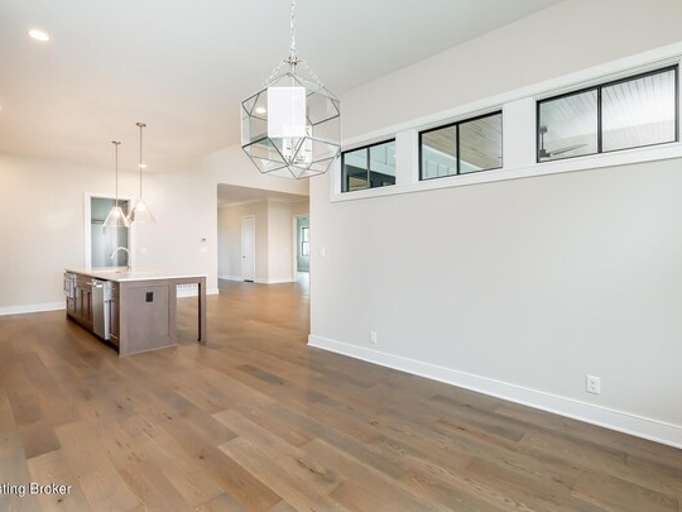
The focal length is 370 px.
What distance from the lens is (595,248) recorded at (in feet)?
8.49

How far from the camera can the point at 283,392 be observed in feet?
10.2

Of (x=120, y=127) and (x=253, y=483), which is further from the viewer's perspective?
(x=120, y=127)

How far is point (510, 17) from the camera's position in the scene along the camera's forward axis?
2.88 metres

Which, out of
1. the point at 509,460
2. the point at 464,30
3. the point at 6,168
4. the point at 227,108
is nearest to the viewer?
the point at 509,460

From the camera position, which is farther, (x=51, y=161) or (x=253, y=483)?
(x=51, y=161)

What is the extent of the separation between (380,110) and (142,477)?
3698mm

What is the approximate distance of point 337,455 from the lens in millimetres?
2174

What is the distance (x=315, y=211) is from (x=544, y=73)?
2719 millimetres

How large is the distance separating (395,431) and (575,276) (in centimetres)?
171

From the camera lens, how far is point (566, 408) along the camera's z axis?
2723 mm

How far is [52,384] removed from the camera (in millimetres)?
3249

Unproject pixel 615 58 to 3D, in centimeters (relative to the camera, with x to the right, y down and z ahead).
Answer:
(187, -134, 251)

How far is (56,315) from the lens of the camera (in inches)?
260

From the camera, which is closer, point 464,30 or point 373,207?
point 464,30

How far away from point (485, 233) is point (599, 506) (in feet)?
6.40

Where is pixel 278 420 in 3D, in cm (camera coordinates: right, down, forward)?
(-45, 117, 261)

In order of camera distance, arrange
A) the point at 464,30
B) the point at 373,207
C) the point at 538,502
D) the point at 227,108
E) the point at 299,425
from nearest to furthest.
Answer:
the point at 538,502
the point at 299,425
the point at 464,30
the point at 373,207
the point at 227,108

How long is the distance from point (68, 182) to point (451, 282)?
775 cm

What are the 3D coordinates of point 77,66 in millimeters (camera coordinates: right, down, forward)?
(-2594, -1865, 3593)

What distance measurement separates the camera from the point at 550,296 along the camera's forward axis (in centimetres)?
280

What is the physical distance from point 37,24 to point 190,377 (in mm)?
3223

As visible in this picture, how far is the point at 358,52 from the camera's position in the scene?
339 cm
